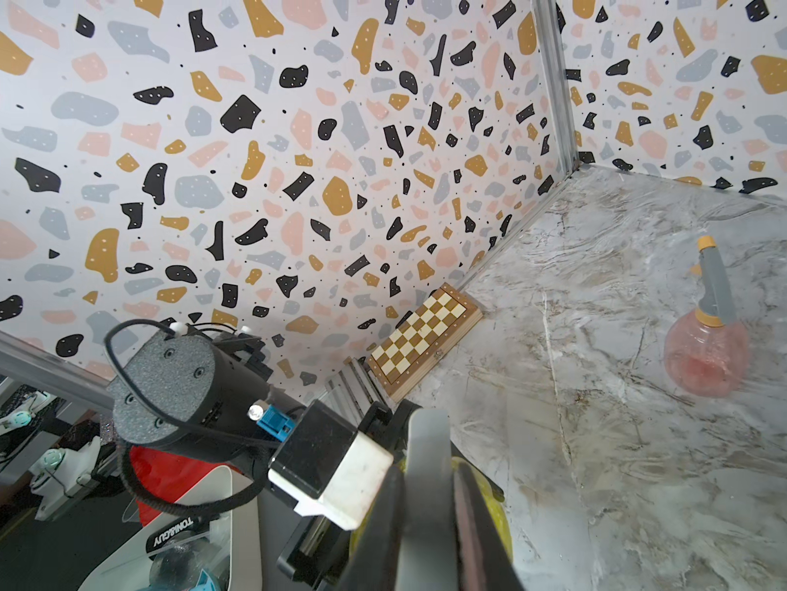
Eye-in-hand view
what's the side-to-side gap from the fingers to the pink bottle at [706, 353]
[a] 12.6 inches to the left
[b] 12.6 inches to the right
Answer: b
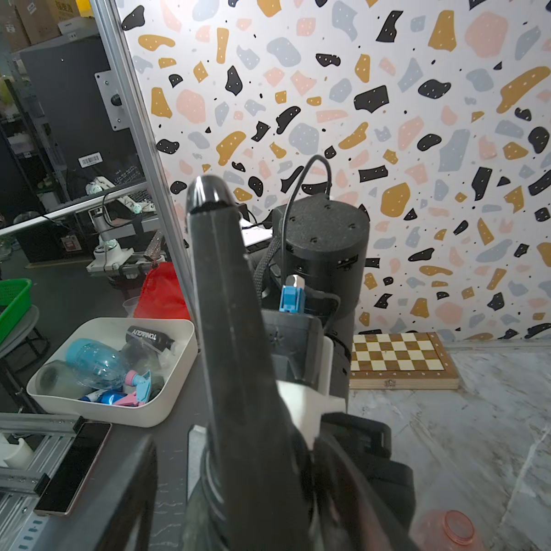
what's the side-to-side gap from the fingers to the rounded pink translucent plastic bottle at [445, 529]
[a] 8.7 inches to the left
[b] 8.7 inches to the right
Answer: b
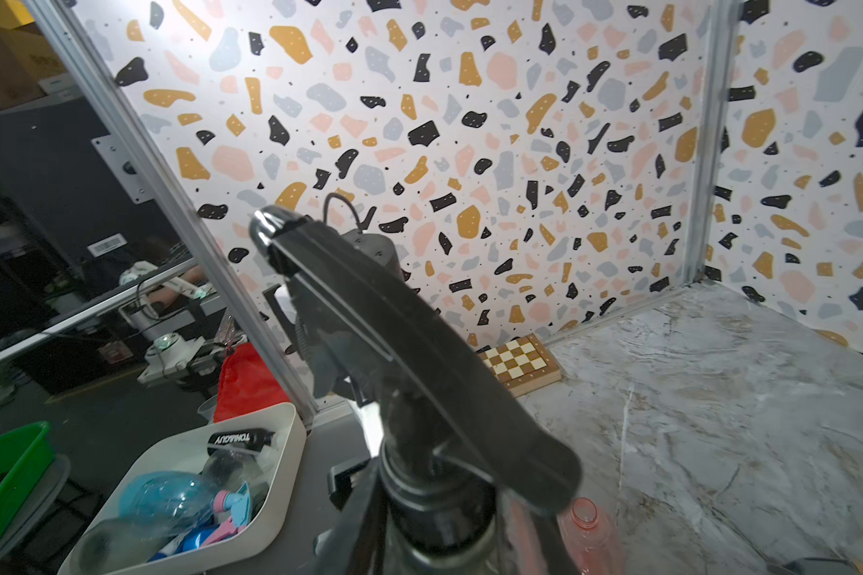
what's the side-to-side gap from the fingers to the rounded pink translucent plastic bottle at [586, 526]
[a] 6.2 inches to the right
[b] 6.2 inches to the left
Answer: a
